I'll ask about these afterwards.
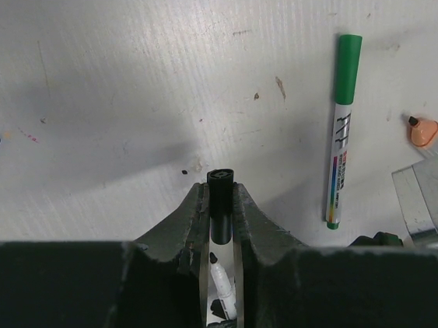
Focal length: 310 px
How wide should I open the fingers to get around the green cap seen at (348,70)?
0.5 in
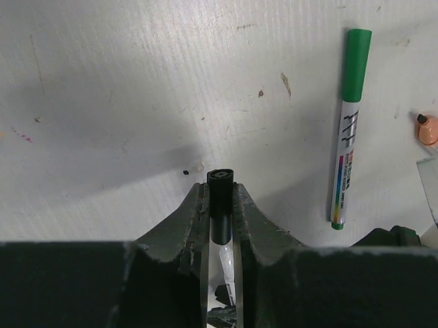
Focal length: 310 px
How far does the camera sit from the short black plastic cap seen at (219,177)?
5.2 in
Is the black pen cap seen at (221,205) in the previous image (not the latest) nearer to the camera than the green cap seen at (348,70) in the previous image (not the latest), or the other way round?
the black pen cap
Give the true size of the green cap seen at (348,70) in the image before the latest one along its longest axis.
1.6 in
